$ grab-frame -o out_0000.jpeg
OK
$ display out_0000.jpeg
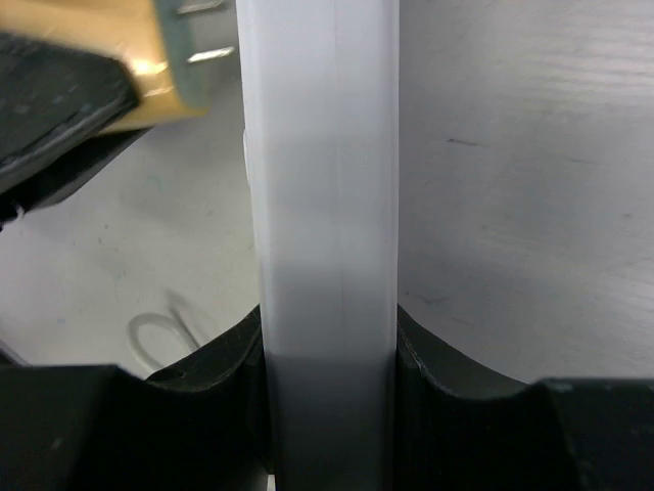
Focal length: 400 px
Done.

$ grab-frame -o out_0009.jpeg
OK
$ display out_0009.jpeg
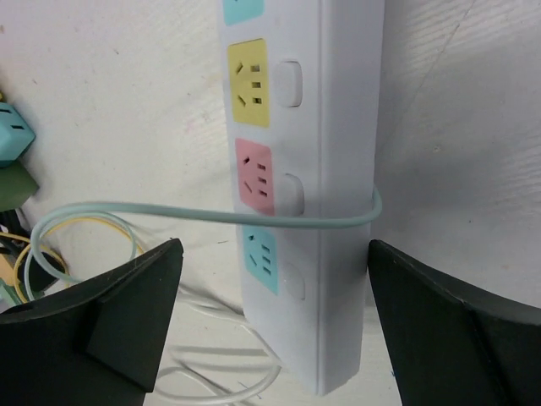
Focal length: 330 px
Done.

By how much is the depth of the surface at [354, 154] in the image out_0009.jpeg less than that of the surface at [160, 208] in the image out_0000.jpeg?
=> 10.6 cm.
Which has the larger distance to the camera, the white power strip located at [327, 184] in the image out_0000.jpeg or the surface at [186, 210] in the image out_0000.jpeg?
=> The surface at [186, 210] in the image out_0000.jpeg.
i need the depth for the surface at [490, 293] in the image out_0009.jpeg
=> 8.8 cm.
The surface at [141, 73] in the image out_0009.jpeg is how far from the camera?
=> 21.7 cm.
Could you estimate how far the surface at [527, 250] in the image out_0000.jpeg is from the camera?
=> 13.0 cm.
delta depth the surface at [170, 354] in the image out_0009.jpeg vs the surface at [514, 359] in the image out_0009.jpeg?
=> 27.0 cm.
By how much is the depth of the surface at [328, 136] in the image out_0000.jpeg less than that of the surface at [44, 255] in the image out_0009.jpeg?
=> 27.4 cm.
